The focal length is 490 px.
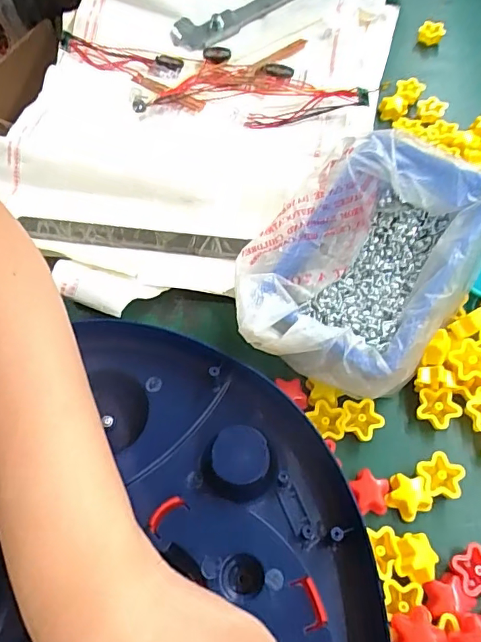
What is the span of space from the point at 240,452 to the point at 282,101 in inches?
12.92

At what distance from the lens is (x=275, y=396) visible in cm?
29.2

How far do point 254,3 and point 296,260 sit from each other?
385 millimetres

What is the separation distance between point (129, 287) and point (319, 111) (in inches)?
8.97

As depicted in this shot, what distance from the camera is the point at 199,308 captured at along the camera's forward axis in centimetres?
37.3

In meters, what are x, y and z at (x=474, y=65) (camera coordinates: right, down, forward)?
(0.252, -0.275, 0.531)

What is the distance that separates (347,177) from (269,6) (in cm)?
35.0

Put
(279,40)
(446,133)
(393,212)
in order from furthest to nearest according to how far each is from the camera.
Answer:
(279,40) → (446,133) → (393,212)

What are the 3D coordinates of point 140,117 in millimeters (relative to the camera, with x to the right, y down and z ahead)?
(-93, -189, 458)

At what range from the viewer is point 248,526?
10.41 inches

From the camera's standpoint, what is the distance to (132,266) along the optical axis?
38.2 centimetres

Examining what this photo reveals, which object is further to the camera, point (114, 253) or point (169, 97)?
point (169, 97)

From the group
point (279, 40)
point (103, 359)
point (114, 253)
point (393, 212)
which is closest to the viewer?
point (103, 359)

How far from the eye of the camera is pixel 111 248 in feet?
1.287

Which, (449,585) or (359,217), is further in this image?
(359,217)

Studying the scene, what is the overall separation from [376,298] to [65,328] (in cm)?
19.6

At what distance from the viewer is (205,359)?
303 mm

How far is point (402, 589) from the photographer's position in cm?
26.3

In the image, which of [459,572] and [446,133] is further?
[446,133]

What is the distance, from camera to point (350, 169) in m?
0.321

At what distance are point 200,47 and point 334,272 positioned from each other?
34.5 cm

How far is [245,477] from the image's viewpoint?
262mm

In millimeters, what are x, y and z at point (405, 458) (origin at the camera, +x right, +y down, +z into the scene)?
(107, 90, 321)
